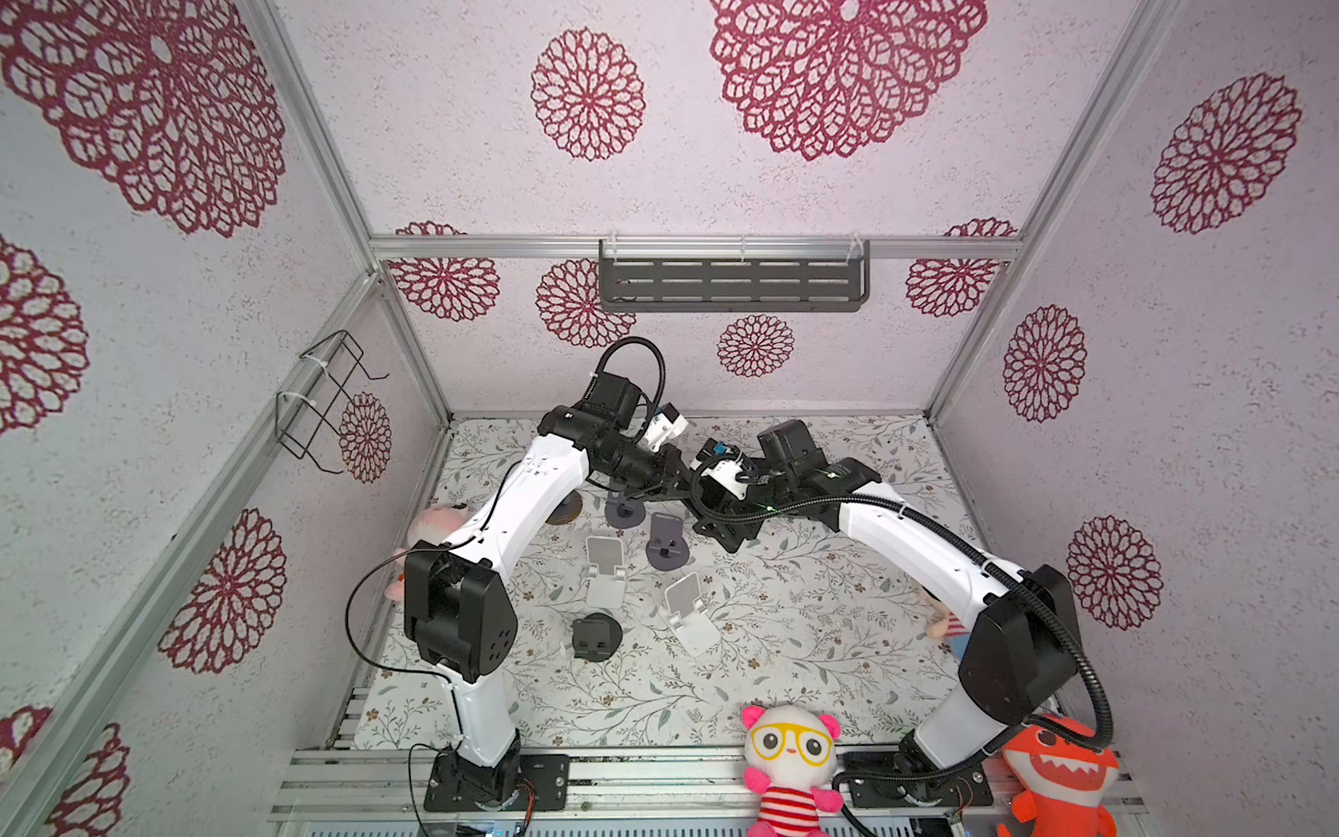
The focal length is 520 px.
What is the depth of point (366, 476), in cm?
97.9
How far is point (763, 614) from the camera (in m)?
0.926
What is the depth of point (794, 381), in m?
1.232
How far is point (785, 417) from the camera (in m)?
1.237
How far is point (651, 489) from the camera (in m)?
0.728
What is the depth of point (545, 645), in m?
0.887
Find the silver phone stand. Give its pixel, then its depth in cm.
(605, 556), 91.4 cm
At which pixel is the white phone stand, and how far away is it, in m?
(690, 618), 0.899 m
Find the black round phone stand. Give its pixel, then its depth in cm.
(598, 639), 84.6 cm
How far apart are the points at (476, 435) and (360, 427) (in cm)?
27.0
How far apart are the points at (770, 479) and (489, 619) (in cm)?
40.9
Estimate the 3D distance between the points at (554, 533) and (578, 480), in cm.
45.8
